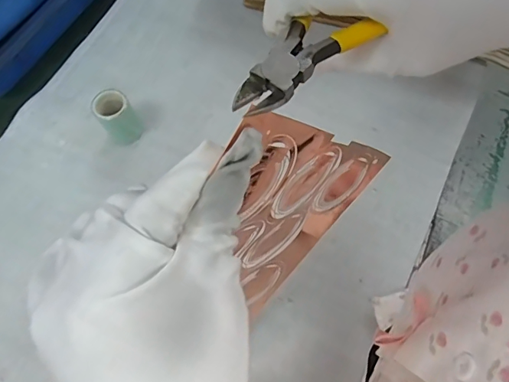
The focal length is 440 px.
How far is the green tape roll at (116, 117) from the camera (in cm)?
50.7
